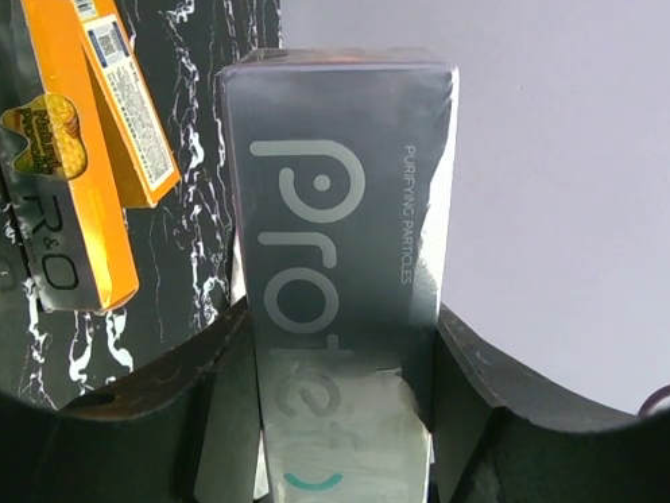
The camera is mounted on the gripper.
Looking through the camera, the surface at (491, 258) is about 764 millimeters away.
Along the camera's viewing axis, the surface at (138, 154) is 381 millimeters out.
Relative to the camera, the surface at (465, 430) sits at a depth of 92 millimeters.
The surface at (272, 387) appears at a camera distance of 125 millimeters.
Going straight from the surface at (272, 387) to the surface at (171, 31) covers 465 millimeters.
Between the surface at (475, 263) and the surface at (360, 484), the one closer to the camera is the surface at (360, 484).
